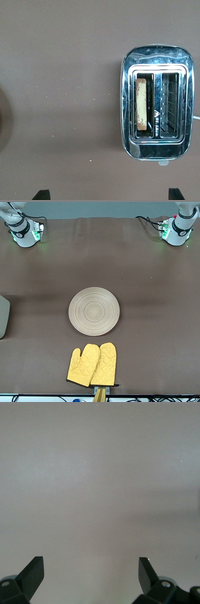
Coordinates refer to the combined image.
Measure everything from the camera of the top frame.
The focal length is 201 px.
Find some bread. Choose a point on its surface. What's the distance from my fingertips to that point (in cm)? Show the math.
Where the fingertips would meet: at (110, 192), depth: about 16.4 cm
Bread: at (139, 108), depth: about 42.7 cm
Forward = object depth - fingertip depth = 42.7 - 16.4 = 26.3 cm
Right of the fingertips: about 4.6 cm
Down from the fingertips: about -8.3 cm
Total distance = sqrt(forward^2 + right^2 + down^2) = sqrt(26.3^2 + 4.6^2 + (-8.3)^2) = 28.0 cm
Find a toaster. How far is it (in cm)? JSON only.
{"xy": [157, 116], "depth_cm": 43.0}
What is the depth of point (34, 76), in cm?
59.5
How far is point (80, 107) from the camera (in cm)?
60.8
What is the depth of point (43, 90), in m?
0.601
